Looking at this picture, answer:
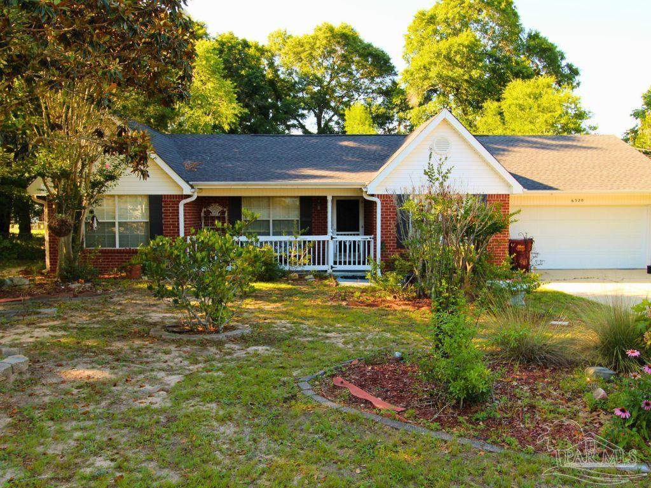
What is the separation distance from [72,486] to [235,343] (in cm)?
414

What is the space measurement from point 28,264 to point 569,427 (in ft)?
60.6

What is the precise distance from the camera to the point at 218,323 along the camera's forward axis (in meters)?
8.30

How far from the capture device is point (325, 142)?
64.0 feet

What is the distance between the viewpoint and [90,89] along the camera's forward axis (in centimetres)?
1103

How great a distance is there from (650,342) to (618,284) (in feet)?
28.2

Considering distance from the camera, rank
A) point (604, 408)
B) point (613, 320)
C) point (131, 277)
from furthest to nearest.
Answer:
1. point (131, 277)
2. point (613, 320)
3. point (604, 408)

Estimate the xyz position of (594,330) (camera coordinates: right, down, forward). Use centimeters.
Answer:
(336, 108, 670)

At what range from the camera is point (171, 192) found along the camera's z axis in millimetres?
15461

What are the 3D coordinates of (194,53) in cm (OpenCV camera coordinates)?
(-240, -347, 979)

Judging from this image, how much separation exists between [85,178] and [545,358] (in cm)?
1118

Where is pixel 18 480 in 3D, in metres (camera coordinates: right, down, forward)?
(-2.25, 1.74, 3.93)

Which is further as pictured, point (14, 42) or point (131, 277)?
point (131, 277)

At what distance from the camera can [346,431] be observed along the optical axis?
4820 millimetres

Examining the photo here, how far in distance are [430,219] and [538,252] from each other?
857cm

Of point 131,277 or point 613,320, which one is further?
point 131,277

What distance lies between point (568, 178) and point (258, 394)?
580 inches

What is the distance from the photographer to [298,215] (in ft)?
56.2

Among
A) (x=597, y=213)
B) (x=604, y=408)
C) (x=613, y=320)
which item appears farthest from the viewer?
(x=597, y=213)

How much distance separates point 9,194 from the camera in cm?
1883

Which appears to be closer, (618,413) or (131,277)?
(618,413)

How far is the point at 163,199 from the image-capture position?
15594 millimetres

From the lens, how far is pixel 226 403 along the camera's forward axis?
18.0 feet
